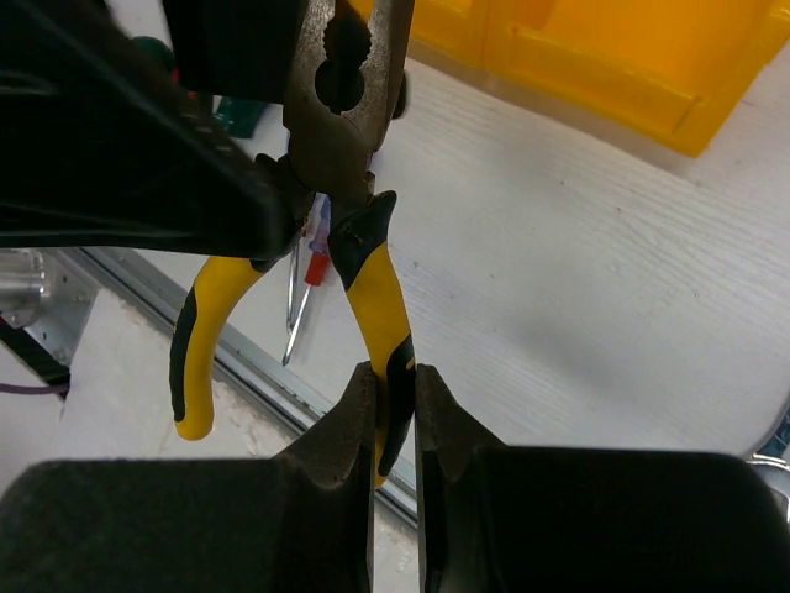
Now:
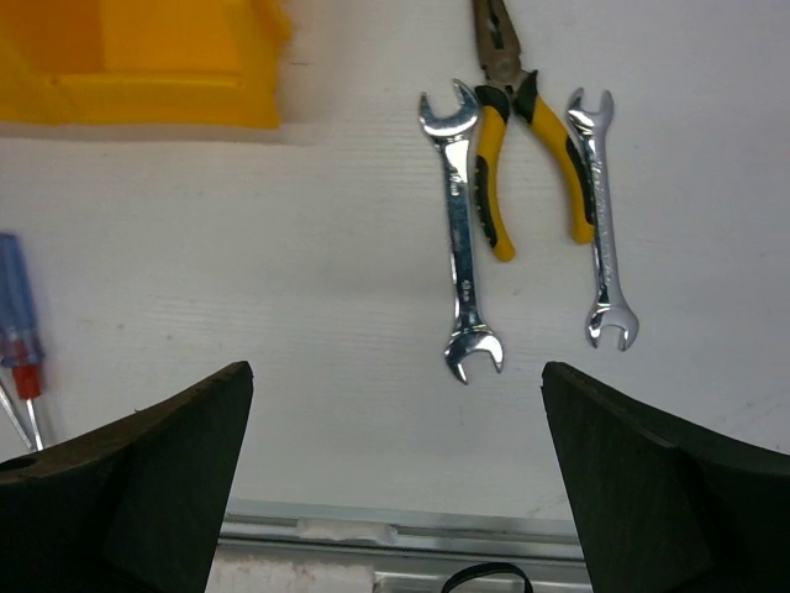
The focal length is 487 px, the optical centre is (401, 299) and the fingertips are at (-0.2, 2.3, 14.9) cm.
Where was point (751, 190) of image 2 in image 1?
out of view
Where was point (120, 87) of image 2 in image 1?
[563, 53]
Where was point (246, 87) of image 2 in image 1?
[705, 105]
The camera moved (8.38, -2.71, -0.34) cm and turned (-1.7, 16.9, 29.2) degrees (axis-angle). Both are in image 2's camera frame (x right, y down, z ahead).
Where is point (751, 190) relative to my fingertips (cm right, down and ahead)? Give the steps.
In image 1: out of view, so can't triangulate
Estimated depth ~ 26.9 cm
Right of the camera ~ 19.6 cm
Down from the camera ~ -6.1 cm
From the fingertips = (right, down, depth) - fingertips = (19.6, -6.1, 26.9) - (-0.2, 2.3, 14.9) = (19.8, -8.4, 12.0) cm
Between the fingers? no
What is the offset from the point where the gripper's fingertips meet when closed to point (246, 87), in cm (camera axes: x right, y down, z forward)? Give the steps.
In image 1: (705, 105)
Lens distortion: small
With the camera's turn undone = (705, 105) rotated by (1.7, -16.9, -29.2) degrees = (421, 27)
Parallax in x = 421 - 246 = 175 px
Pixels from centre = 421 - 401 = 20 px
Depth = (focal length * move right - pixels from centre * move ahead) / parallax = (487 * 8.38 - 20 * (-0.34)) / 175 = (4081.06 - (-6.8)) / 175 = 4087.86 / 175 = 23.4 cm
Right of the camera = (x - centre x) * depth / focal length = (246 - 401) * 23.4 / 487 = -7.4 cm
Down from the camera = (y - centre y) * depth / focal length = (87 - 299) * 23.4 / 487 = -10.2 cm
From the fingertips = (right, down, depth) - fingertips = (-7.4, -10.2, 23.4) - (-0.2, 2.3, 14.9) = (-7.2, -12.5, 8.5) cm
Between the fingers? no
